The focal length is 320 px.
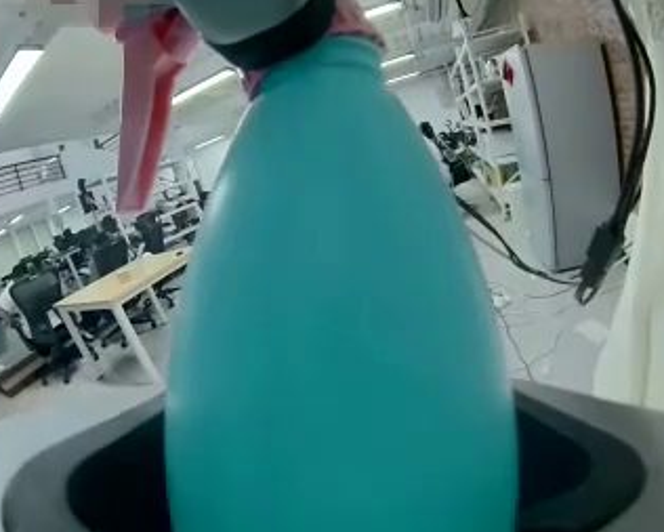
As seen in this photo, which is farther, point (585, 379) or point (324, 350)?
point (585, 379)

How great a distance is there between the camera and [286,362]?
65 millimetres

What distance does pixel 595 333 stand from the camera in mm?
1392

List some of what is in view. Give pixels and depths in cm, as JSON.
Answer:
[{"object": "close bottle", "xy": [341, 383], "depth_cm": 6.3}]

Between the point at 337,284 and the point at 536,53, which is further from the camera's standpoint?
the point at 536,53

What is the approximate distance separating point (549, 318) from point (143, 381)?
290.3cm

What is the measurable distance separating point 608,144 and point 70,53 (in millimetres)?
4539

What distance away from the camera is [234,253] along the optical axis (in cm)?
7.4

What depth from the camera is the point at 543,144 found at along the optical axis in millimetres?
1709

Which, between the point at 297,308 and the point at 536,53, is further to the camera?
the point at 536,53

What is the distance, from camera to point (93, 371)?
261.1cm

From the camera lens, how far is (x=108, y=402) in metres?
2.11

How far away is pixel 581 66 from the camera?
4.704 feet

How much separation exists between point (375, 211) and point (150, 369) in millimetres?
2555

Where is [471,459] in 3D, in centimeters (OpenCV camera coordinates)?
(3.1, 4.4, 6.3)

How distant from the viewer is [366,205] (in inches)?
2.84

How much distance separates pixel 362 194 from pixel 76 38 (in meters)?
3.58

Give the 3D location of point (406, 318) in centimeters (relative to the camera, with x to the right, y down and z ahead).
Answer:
(1.6, 1.1, 6.7)
